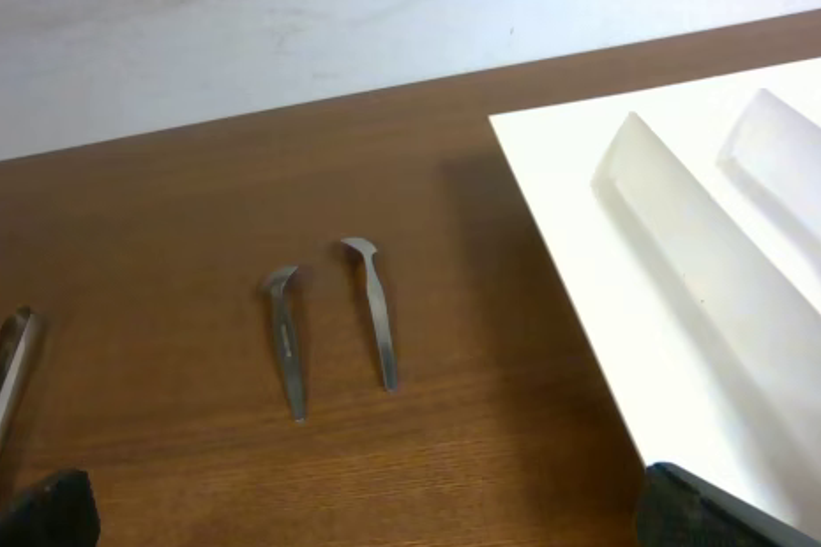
Q: What is the current distance between the fingertips and the dull metal spoon at pixel x=276, y=281?
A. 1.02 m
B. 0.54 m
C. 0.29 m
A: C
